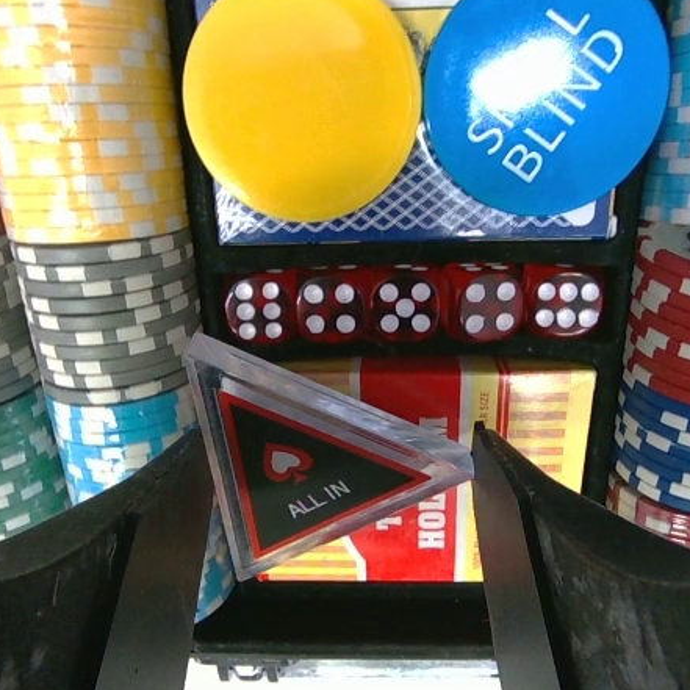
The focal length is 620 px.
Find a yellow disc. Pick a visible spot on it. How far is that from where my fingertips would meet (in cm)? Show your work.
Where the fingertips would meet: pixel (345, 443), depth ≈ 14.9 cm
Yellow disc: pixel (301, 91), depth ≈ 12.8 cm
Forward = object depth - fingertip depth = 12.8 - 14.9 = -2.1 cm
Right of the fingertips ≈ -0.8 cm
Down from the fingertips ≈ -7.6 cm
Straight-line distance = √(forward² + right² + down²) = √((-2.1)² + (-0.8)² + (-7.6)²) = 7.9 cm
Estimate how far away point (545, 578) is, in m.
0.087
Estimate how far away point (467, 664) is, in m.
0.177
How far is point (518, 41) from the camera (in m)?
0.123
